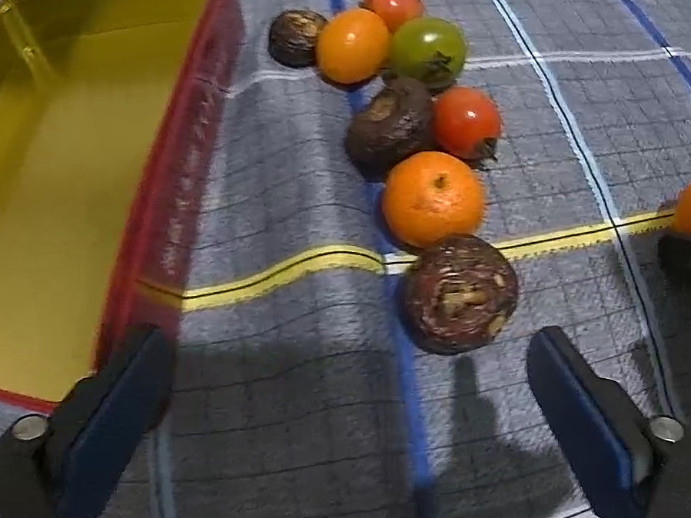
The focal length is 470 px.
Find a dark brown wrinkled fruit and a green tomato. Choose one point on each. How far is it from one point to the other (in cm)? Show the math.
Dark brown wrinkled fruit: at (459, 291), depth ≈ 14.5 cm
Green tomato: at (429, 48), depth ≈ 20.7 cm
Gap in the image plane ≈ 9.8 cm
Depth gap = 20.7 − 14.5 = 6.2 cm
Distance = √(gap in the image plane² + depth gap²) = √(9.8² + 6.2²) = 11.6 cm
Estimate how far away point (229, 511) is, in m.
0.131
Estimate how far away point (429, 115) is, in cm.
18.6
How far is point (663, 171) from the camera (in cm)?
19.9
